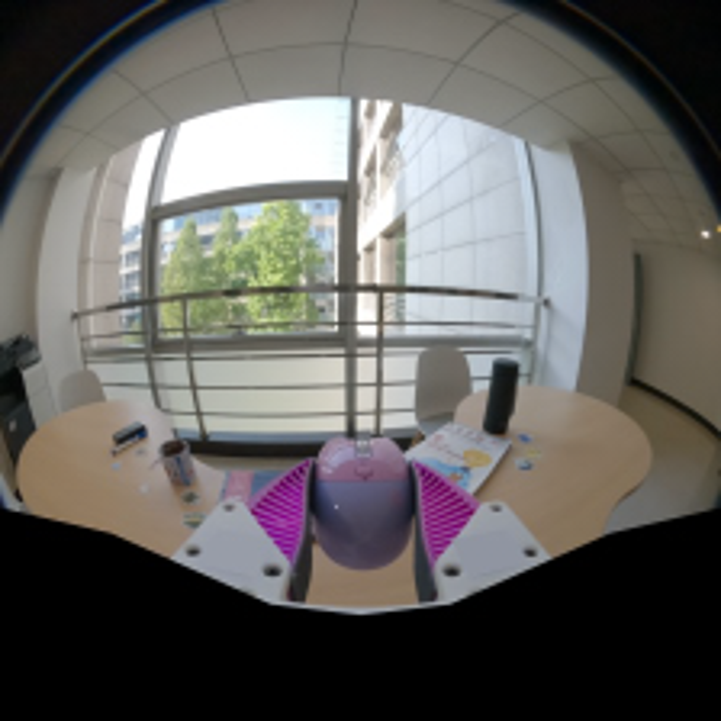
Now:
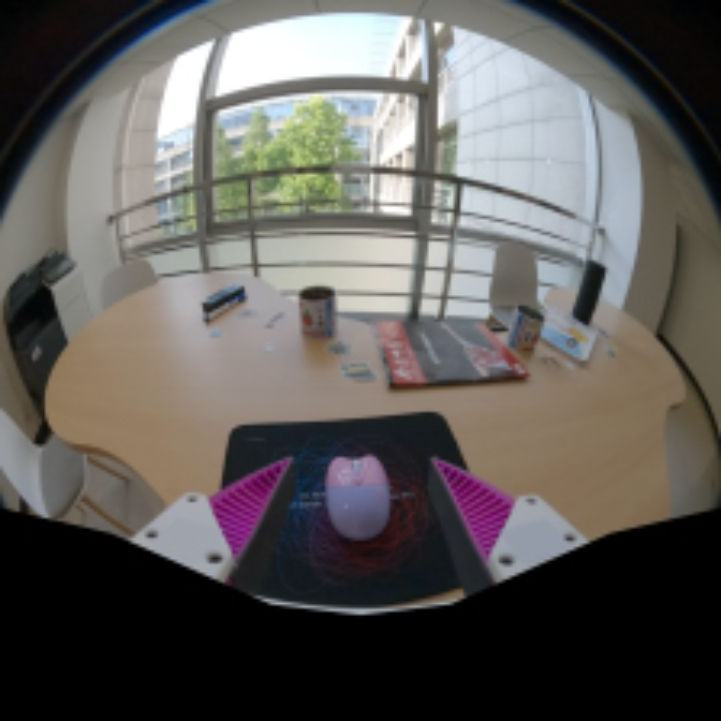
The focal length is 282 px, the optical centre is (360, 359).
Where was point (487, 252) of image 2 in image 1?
[420, 359]
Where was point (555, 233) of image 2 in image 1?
[495, 321]
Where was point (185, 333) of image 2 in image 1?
[99, 460]
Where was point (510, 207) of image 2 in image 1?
[439, 307]
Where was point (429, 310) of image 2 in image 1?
[365, 426]
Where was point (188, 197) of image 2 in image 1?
[136, 311]
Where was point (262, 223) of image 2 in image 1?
[198, 345]
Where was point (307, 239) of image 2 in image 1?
[239, 362]
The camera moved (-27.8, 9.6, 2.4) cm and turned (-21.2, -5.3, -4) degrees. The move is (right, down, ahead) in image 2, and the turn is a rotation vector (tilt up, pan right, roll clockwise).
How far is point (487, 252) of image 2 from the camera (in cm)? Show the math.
Match in image 1: (420, 359)
Lens distortion: too large to triangulate
Depth by eye ≈ 172.7 cm
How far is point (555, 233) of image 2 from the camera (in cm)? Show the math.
Match in image 1: (495, 321)
Lens distortion: too large to triangulate
Depth by eye ≈ 158.9 cm
